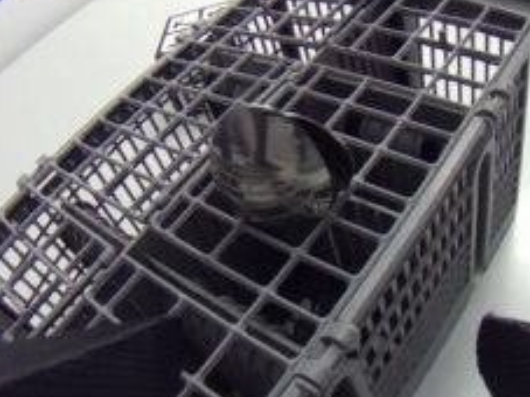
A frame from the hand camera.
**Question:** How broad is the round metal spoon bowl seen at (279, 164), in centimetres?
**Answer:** 3.7 cm.

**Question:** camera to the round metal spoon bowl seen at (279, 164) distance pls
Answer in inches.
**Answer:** 5.6 in.

